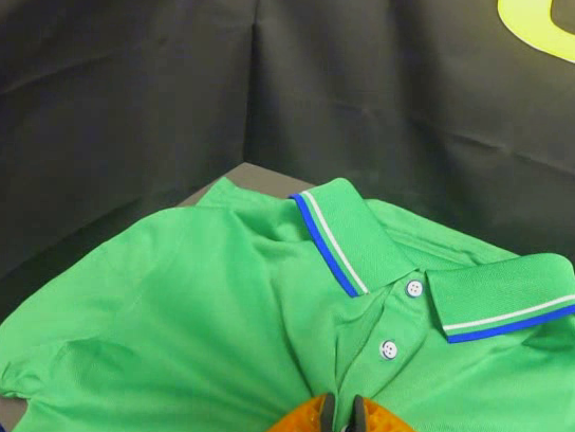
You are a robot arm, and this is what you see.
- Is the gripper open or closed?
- The gripper looks nearly closed, with its fingertips close together.
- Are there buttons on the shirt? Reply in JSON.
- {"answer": "yes"}
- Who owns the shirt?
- Can't tell from the photo.
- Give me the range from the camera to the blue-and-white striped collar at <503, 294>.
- 16.8 cm
